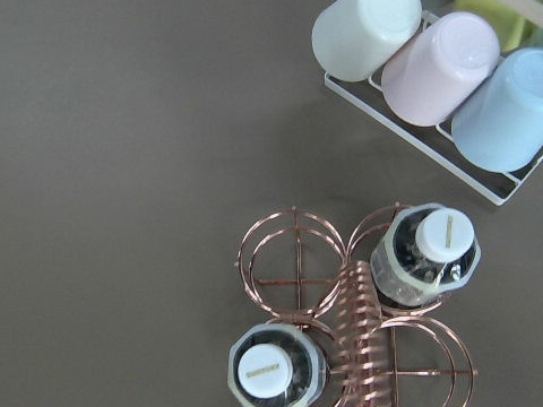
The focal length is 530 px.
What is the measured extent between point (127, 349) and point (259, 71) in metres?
0.321

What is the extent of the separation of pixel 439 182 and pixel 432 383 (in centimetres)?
19.3

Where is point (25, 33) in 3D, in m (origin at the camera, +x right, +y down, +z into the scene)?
(-0.287, -0.199, 0.614)

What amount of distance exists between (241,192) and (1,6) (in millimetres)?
378

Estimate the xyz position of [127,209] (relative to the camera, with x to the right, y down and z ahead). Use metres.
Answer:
(-0.149, 0.006, 0.539)

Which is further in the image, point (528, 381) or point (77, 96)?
point (77, 96)

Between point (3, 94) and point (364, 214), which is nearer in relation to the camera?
point (364, 214)

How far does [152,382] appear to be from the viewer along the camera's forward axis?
0.486m

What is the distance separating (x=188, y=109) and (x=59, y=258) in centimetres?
20.7

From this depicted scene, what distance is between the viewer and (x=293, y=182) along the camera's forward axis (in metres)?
0.540

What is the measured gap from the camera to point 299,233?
52.1cm

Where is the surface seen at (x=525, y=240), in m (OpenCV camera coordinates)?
(0.241, 0.035, 0.507)

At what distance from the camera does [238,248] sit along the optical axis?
52.0 cm

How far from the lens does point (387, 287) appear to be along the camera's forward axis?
41.5 centimetres

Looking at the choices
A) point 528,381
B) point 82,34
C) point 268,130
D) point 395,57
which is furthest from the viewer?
point 82,34

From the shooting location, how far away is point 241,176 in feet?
1.786

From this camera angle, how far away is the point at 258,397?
35.0 cm

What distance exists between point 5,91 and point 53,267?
0.717 ft

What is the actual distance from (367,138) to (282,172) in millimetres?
94

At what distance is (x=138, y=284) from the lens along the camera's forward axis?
51.4 centimetres

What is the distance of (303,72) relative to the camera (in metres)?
0.576

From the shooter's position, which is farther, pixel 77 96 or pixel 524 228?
pixel 77 96

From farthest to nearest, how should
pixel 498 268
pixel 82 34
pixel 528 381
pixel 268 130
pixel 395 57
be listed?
1. pixel 82 34
2. pixel 268 130
3. pixel 498 268
4. pixel 528 381
5. pixel 395 57
